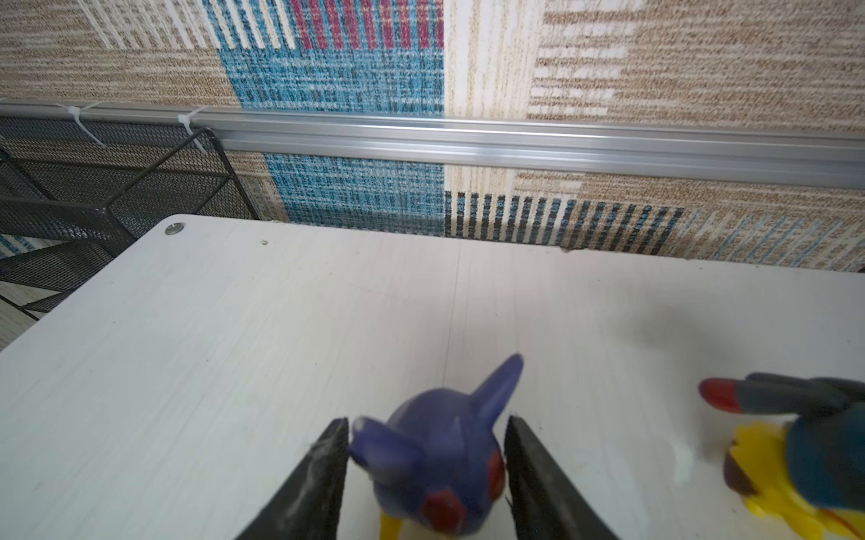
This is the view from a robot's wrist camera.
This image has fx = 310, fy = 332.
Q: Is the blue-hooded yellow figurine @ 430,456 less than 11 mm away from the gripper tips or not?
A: No.
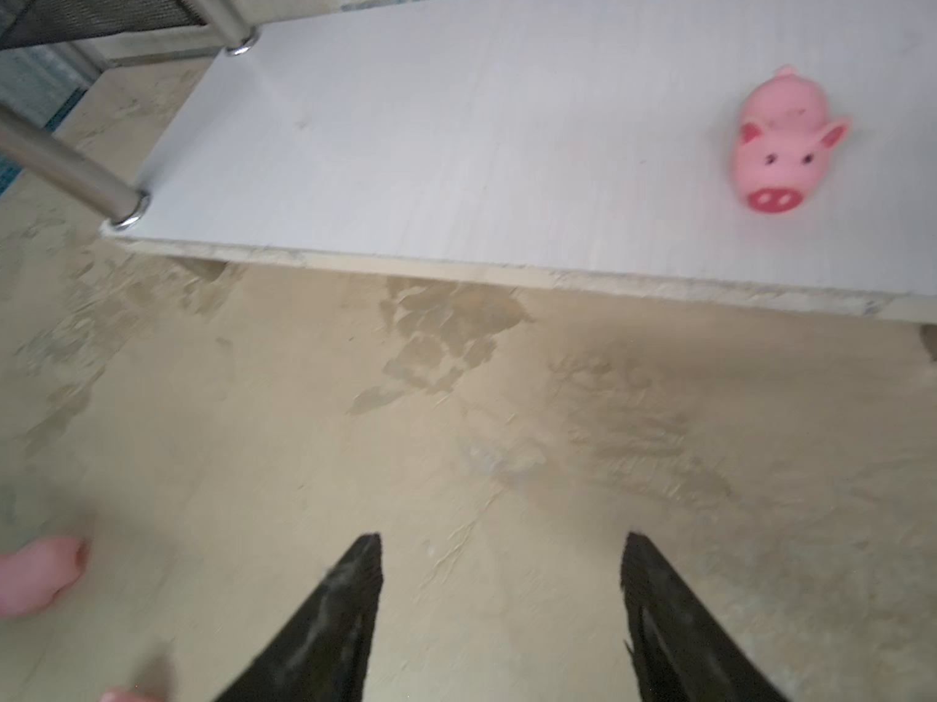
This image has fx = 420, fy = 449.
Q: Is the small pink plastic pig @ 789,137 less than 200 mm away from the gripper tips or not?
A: Yes.
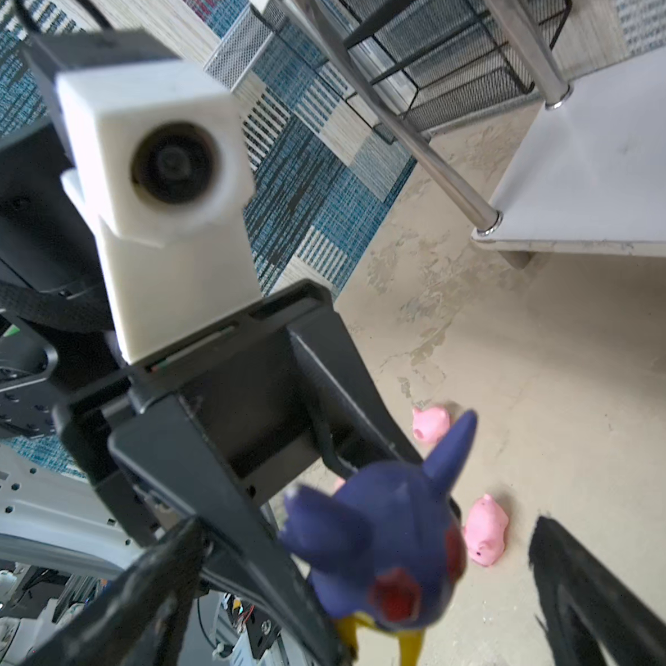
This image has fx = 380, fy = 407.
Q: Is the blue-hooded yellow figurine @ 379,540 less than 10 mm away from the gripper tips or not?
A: No.
